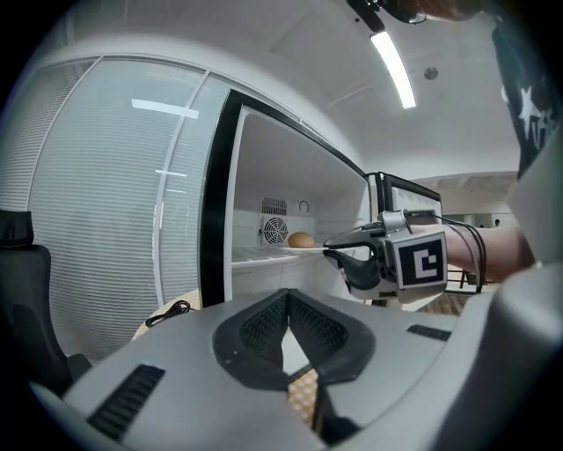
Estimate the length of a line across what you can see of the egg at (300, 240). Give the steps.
Real span ~ 5.7 cm
Opposite edges: (288, 240), (313, 240)
Span in the image = 313 - 288 = 25 px
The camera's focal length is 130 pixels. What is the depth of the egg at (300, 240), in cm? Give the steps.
Depth = focal length * real span / span in the image = 130 * 5.7 / 25 = 29.6 cm
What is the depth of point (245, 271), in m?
0.34
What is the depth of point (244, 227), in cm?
34.4
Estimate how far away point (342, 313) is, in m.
0.07
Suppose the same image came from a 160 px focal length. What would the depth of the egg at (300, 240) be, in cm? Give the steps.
Depth = focal length * real span / span in the image = 160 * 5.7 / 25 = 36.5 cm
